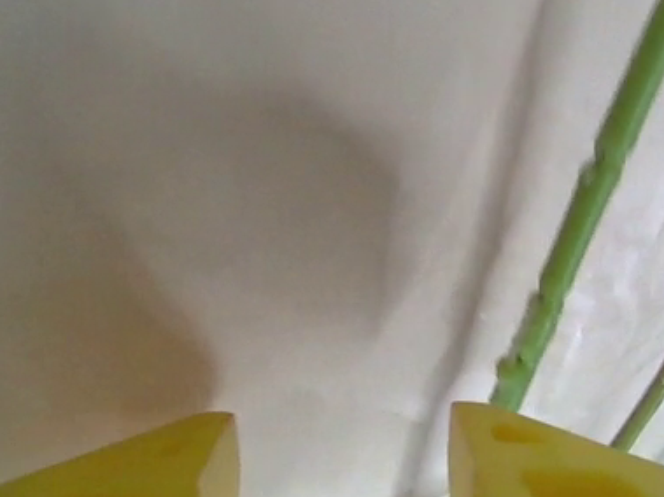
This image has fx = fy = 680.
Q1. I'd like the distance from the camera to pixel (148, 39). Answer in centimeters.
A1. 7.0 cm

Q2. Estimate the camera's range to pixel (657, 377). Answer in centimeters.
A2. 16.1 cm

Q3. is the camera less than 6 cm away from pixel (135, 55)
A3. Nope

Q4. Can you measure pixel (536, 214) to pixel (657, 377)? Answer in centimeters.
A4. 7.3 cm

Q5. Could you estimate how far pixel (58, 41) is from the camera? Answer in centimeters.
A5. 6.7 cm

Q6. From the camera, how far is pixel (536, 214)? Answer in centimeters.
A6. 11.3 cm

